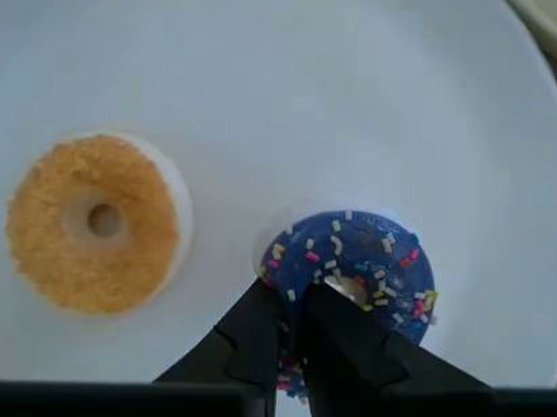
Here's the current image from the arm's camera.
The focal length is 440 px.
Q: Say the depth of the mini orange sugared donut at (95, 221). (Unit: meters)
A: Roughly 0.110 meters.
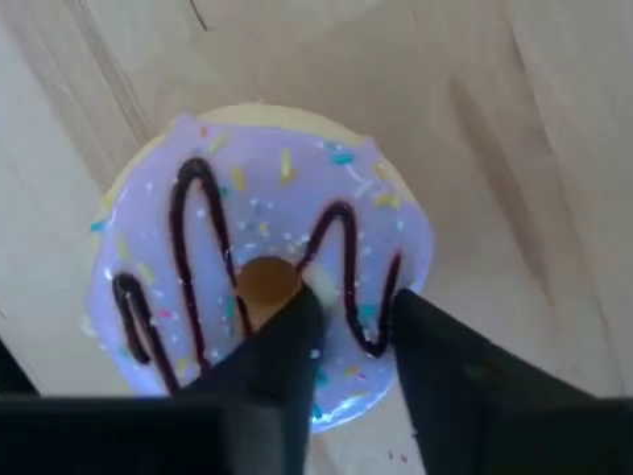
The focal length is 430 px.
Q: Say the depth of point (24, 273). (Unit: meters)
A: Roughly 0.149 meters.
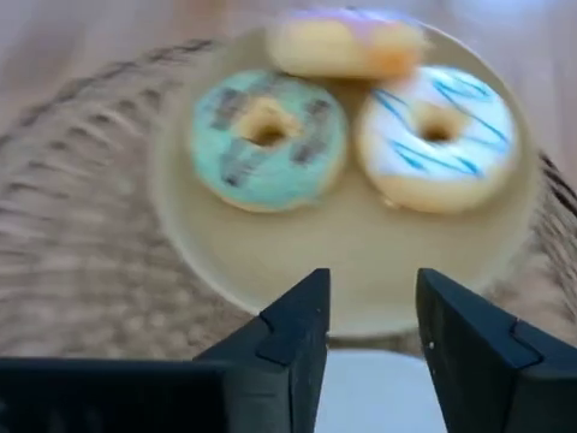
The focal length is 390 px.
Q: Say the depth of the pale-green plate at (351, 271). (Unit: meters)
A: Roughly 0.194 meters.
